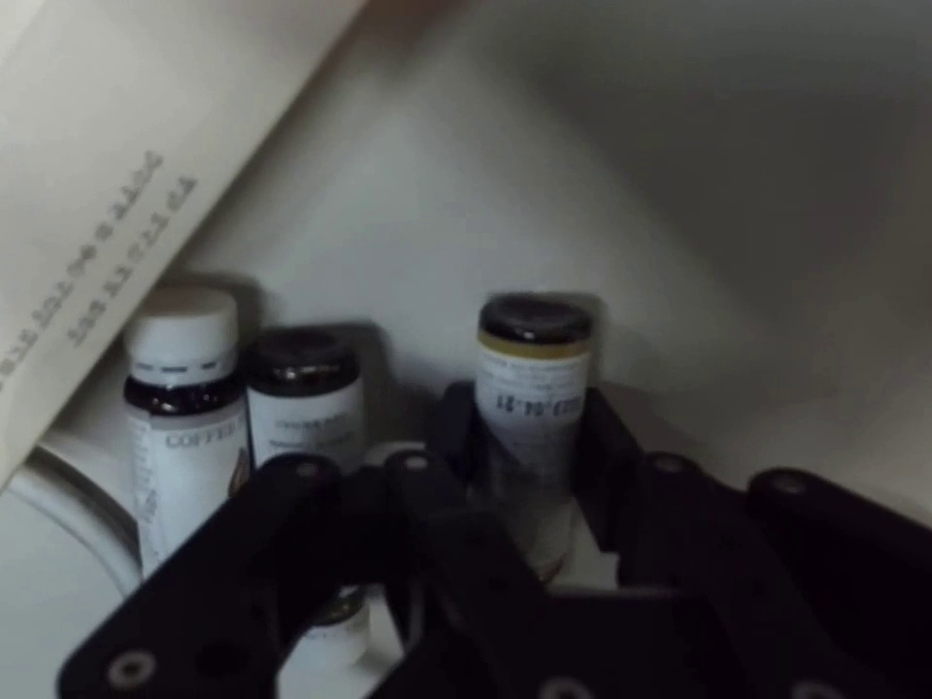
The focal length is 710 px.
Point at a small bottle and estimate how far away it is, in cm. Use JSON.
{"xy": [183, 386], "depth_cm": 13.4}
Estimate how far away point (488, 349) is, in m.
0.149
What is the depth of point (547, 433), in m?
0.152
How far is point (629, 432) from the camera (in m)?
0.150
